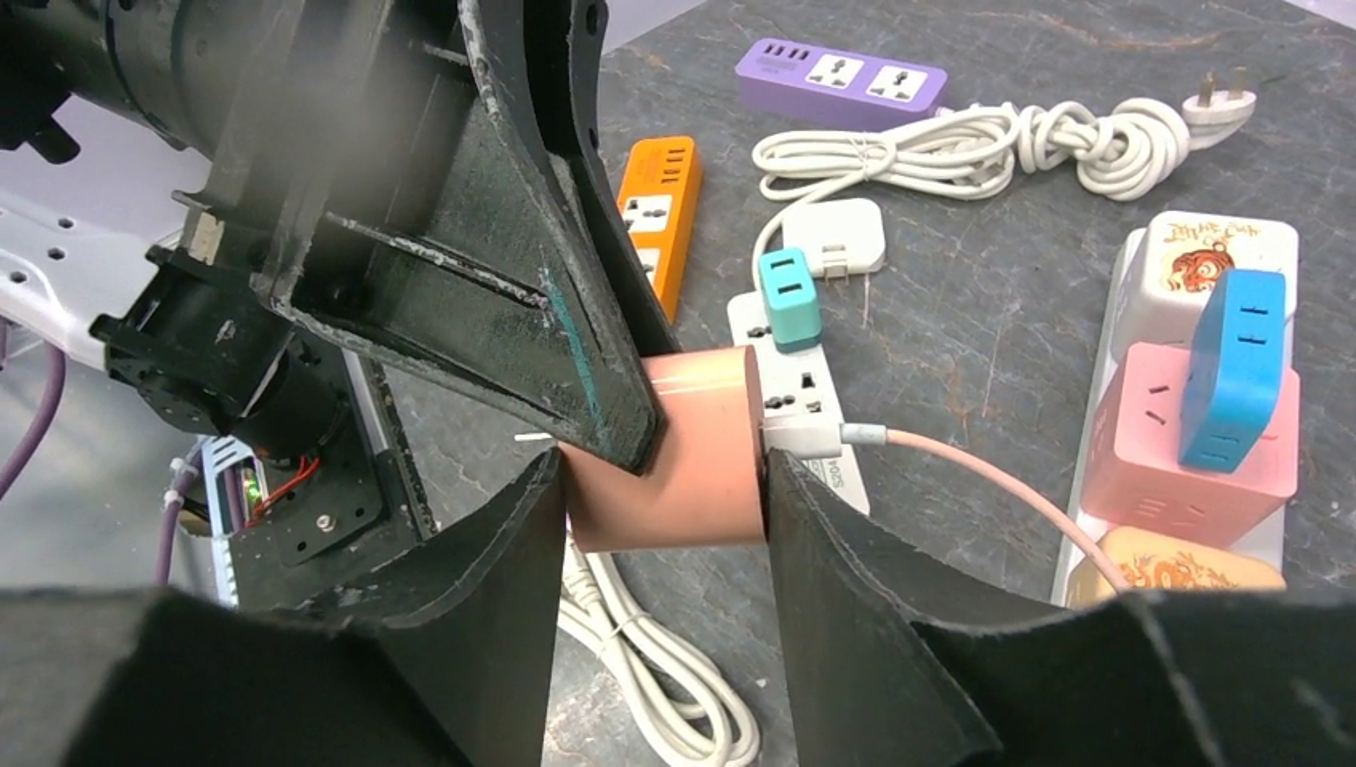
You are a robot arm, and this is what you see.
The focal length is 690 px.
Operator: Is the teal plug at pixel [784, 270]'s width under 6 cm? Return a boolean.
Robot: true
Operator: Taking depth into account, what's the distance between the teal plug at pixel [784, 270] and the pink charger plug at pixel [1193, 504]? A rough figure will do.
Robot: approximately 21 cm
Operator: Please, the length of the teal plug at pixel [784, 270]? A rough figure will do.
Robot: approximately 6 cm
